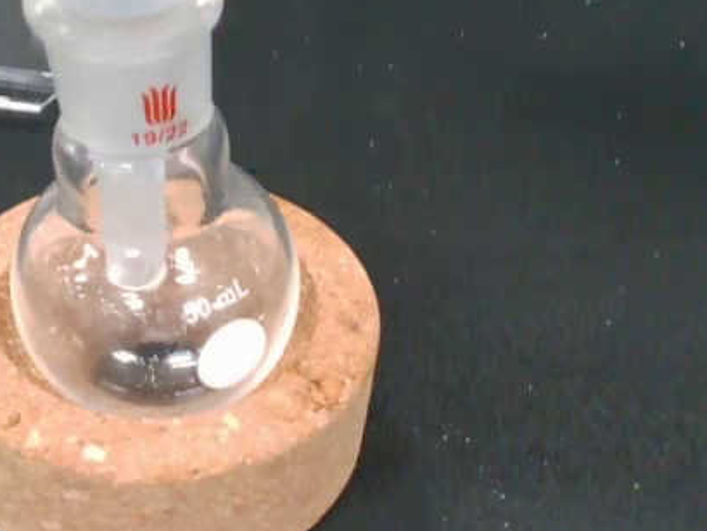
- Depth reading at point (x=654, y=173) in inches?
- 11.4 inches
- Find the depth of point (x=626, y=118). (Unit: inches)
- 12.2 inches
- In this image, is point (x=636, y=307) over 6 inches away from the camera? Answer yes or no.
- yes
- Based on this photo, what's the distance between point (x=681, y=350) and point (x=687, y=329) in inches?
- 0.3 inches
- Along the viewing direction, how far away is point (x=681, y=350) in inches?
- 9.3 inches
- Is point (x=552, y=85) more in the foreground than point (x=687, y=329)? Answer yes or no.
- no
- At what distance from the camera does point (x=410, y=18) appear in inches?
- 13.6 inches
